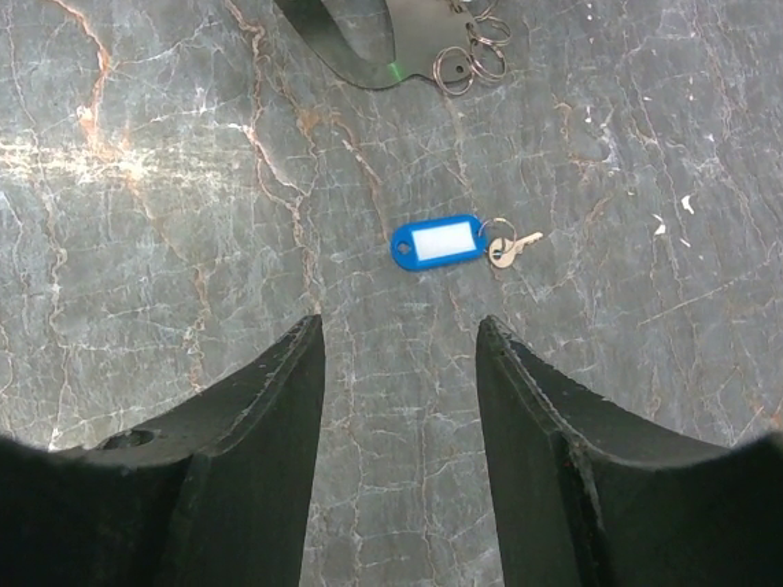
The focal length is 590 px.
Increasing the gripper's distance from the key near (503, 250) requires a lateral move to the left.
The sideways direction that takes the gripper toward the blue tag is right.
